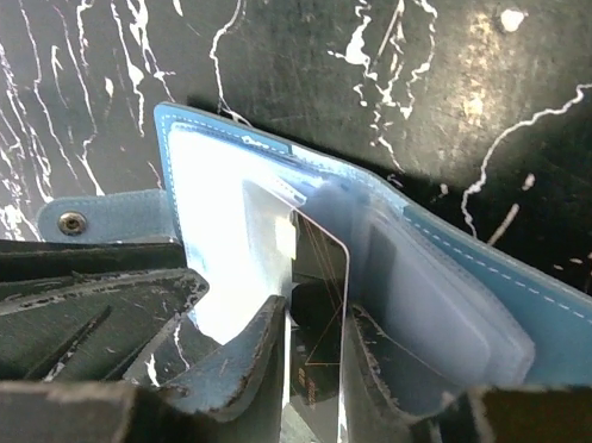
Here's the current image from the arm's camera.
Input: In this picture, how far from the camera is the point at (461,141)? A rough figure will do.
Output: 4 in
Input: I'm checking: the point at (479,158) further than 6 in from the camera?
Output: no
Input: Let me know whether the point at (203,124) is farther from the camera than 20 in.
Output: no
Input: Tell me the distance from the camera to the point at (402,357). A rough figure will do.
Output: 4 in
